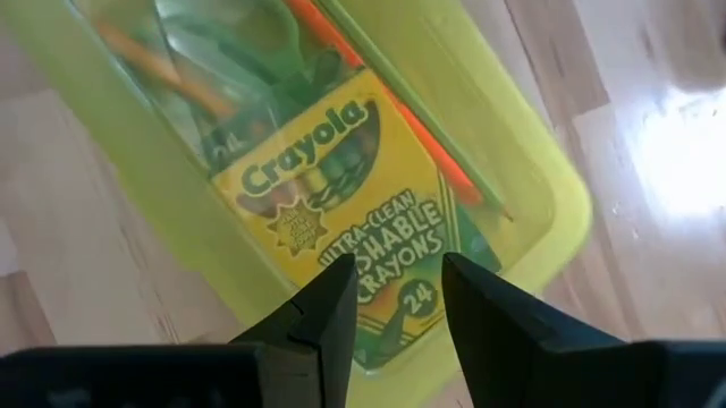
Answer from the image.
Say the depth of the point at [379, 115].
about 18.4 cm
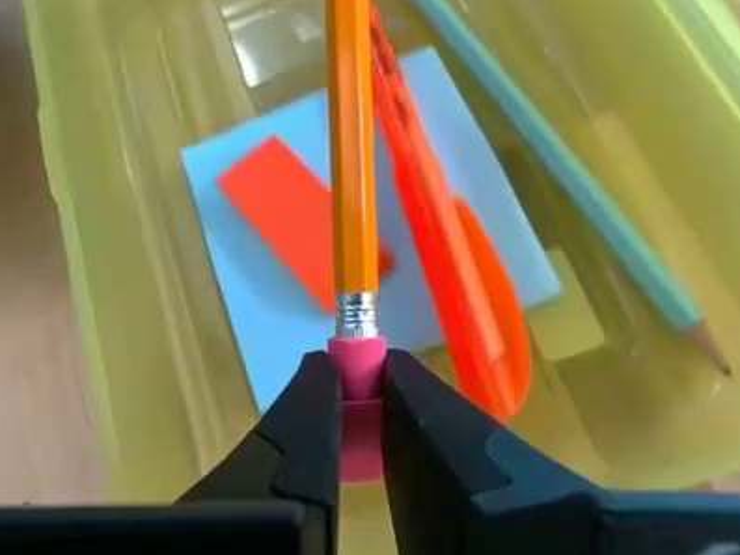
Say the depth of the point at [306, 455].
about 6.8 cm
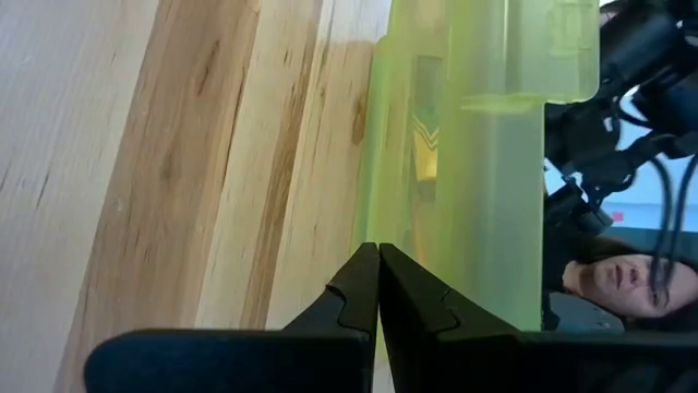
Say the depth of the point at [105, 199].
about 11.4 cm
